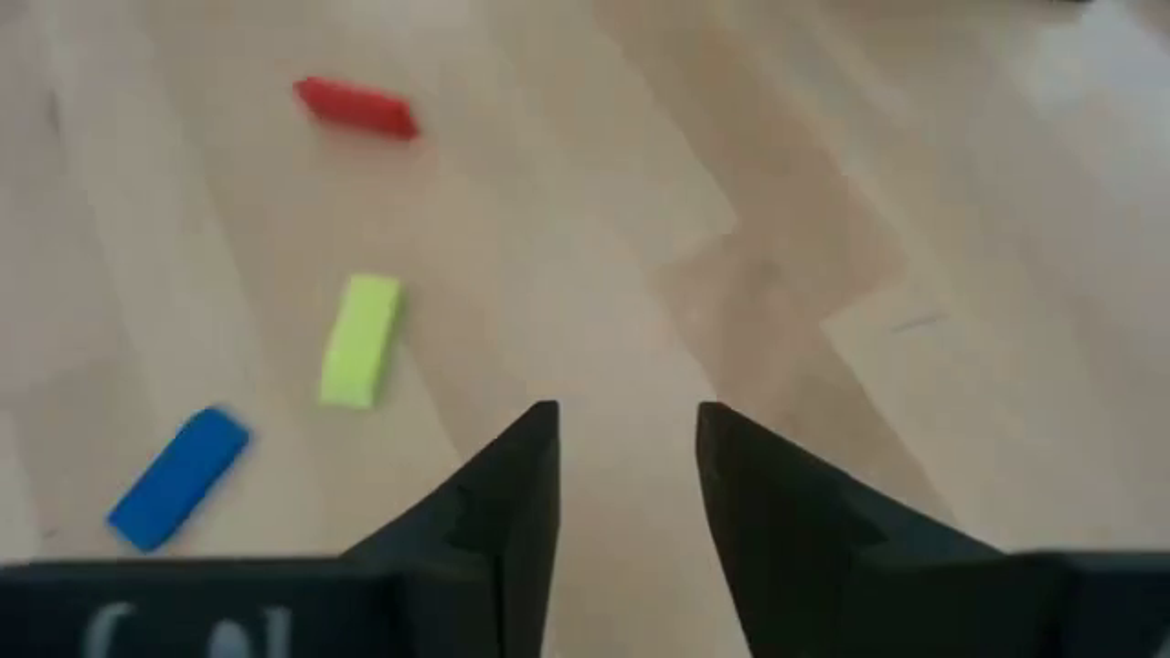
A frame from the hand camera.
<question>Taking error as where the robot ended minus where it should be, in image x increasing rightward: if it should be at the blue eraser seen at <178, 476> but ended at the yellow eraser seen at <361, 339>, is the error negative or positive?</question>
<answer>positive</answer>
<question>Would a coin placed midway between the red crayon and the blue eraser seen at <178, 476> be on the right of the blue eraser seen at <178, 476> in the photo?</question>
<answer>yes</answer>
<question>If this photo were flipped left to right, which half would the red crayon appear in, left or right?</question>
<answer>right</answer>
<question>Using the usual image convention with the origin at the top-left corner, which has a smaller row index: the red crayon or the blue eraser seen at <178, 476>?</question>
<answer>the red crayon</answer>
